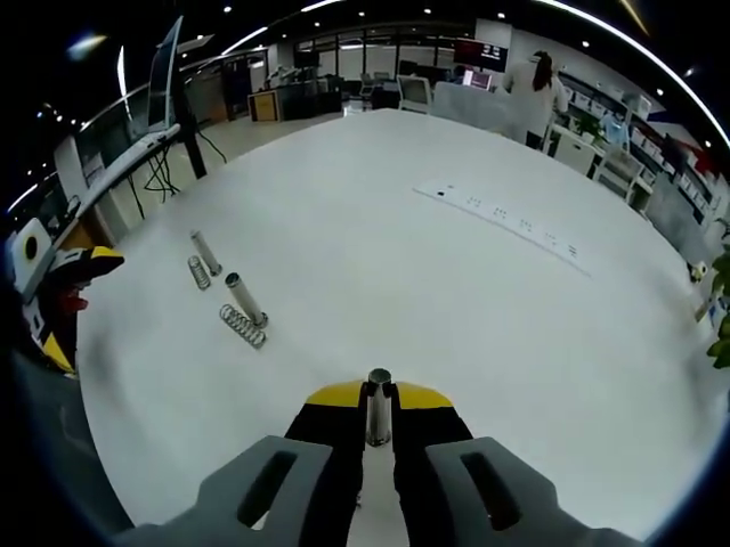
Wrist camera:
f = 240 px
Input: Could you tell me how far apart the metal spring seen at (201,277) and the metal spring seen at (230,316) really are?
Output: around 3.0 inches
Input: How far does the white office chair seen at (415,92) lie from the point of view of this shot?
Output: around 72.6 inches
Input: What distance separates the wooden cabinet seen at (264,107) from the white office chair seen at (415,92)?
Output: around 147.9 inches
